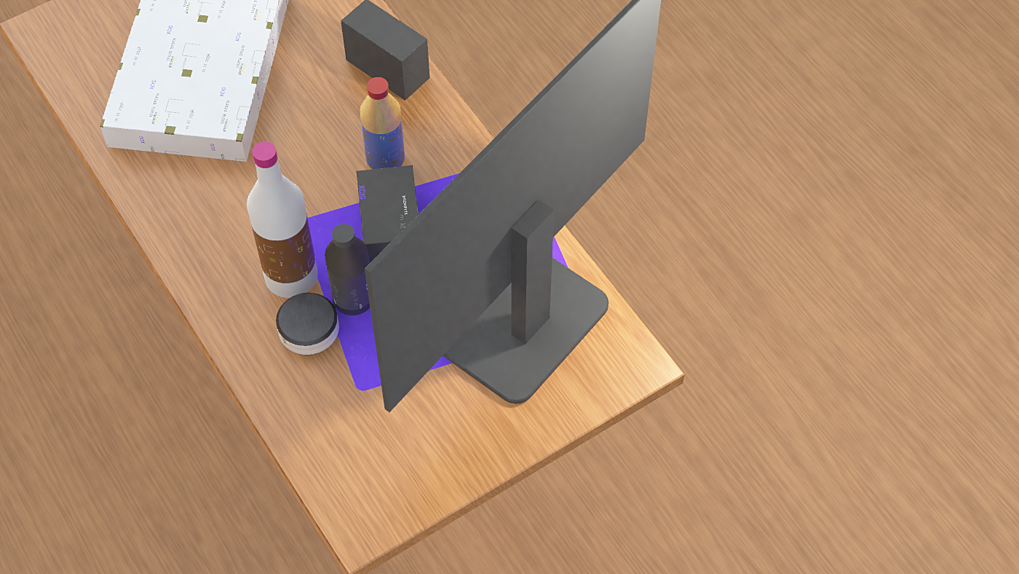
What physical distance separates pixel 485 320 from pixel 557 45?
4.293ft

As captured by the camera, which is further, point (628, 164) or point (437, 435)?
point (628, 164)

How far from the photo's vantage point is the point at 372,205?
230.2 cm

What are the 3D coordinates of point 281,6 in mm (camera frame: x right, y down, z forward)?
(-357, -438, 2542)

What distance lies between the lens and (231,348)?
2.261 meters

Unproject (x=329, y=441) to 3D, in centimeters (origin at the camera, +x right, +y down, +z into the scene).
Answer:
(-24.3, 20.8, 218.6)

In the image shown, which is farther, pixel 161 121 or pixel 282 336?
pixel 161 121

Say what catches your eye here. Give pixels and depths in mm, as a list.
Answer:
- can [307, 323]: 2240 mm
- monitor [514, 230]: 2028 mm

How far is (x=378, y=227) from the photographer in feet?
7.488

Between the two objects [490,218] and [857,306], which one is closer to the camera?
[490,218]

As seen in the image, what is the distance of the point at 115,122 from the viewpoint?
2397 millimetres

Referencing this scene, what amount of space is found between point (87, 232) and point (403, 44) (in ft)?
3.484

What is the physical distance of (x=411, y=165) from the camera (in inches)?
92.04

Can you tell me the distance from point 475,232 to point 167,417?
123.9cm

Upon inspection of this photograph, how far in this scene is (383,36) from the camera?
2.430m

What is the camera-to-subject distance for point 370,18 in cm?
244.8

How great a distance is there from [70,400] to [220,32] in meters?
0.878

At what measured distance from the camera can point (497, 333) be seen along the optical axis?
226.1 centimetres
